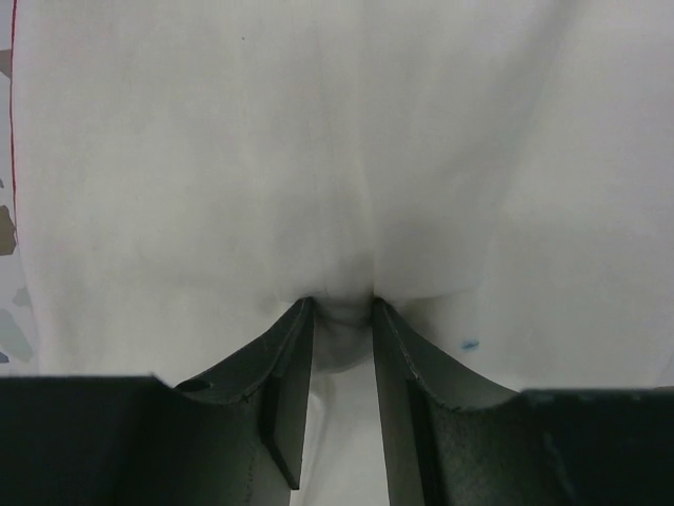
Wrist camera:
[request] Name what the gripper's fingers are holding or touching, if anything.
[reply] White fabric
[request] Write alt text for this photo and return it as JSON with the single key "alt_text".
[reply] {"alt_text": "Two dark gripper fingers pinching a fold in a piece of white fabric."}
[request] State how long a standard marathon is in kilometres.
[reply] A standard marathon is 42.195 kilometres long.
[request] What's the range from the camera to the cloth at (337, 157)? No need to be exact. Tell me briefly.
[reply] Looks like 14 centimeters.
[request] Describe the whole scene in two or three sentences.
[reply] Two dark gripper fingers reach in from the bottom of the view and meet a bunched fold of pale fabric. The fabric fills most of the picture and has a small blue mark to the right of the fingers. Along the left edge, a thin red line borders the fabric, and a speckled surface with grey and brown patches shows beyond it.
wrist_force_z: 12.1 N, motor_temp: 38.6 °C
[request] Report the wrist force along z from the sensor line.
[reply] 12.1 N
